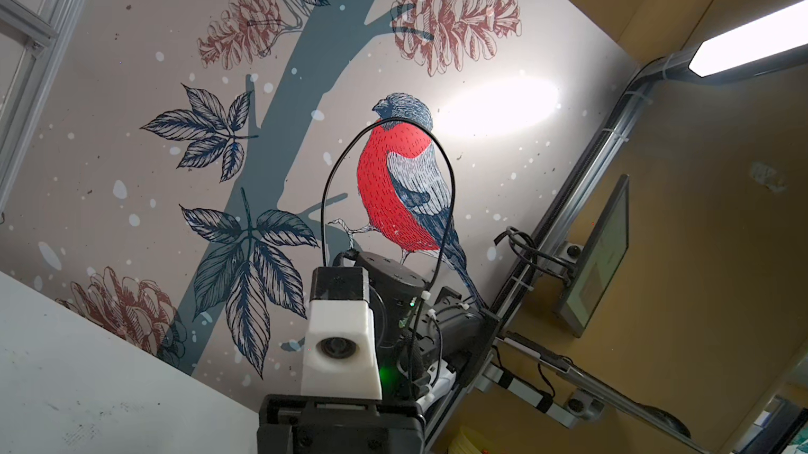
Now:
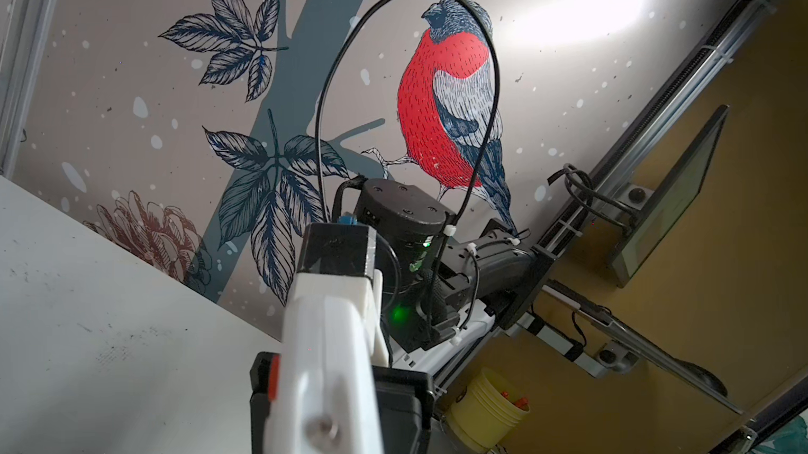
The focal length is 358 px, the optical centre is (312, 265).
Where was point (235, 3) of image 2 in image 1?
[210, 100]
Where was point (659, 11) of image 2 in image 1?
[564, 103]
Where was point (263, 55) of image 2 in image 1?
[235, 142]
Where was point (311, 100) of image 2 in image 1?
[280, 179]
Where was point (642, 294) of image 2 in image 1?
[598, 343]
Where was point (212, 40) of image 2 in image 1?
[190, 131]
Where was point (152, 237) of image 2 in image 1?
[126, 311]
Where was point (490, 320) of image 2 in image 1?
[452, 377]
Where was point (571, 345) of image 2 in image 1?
[541, 396]
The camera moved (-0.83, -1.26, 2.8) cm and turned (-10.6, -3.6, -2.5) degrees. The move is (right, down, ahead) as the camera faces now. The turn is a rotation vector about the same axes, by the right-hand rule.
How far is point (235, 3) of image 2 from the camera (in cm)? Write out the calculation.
In image 1: (210, 100)
Lens distortion: small, but non-square pixels can throw off triangulation
Depth ≈ 59.4 cm
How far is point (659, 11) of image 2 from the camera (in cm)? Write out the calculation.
In image 1: (564, 103)
Lens distortion: small, but non-square pixels can throw off triangulation
Depth ≈ 55.7 cm
